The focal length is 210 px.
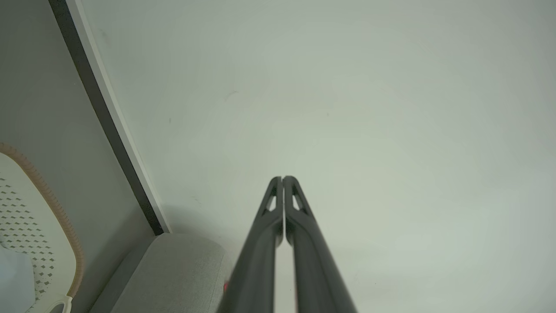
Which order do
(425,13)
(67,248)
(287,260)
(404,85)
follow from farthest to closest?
(287,260) → (404,85) → (425,13) → (67,248)

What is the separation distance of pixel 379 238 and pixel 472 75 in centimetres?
60.0

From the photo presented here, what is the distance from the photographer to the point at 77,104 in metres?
0.504

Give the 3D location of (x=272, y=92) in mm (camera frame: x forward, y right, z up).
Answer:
(522, -16, 180)

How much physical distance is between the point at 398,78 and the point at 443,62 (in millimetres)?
100

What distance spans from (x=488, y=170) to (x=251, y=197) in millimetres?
744

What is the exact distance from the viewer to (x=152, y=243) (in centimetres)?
64.7

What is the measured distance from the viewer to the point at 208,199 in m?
0.728

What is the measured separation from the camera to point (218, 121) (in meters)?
0.566

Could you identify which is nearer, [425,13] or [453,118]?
[425,13]

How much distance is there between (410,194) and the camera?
68.8 centimetres

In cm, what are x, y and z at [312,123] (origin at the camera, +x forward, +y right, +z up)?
(56.5, 9.0, 11.2)

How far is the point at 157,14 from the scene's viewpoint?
43.4 centimetres

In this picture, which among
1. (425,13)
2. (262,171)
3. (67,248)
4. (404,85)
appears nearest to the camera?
(67,248)

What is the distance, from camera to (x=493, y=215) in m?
0.725

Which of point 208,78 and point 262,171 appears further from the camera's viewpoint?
point 262,171

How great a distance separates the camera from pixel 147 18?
0.437 meters

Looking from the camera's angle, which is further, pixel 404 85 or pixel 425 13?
pixel 404 85

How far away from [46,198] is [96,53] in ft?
1.168

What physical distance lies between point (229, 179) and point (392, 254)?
735 mm

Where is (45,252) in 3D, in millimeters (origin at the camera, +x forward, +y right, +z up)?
(353, -415, -155)

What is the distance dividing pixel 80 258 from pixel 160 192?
0.367 meters

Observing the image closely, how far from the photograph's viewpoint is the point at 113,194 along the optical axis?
0.625 metres
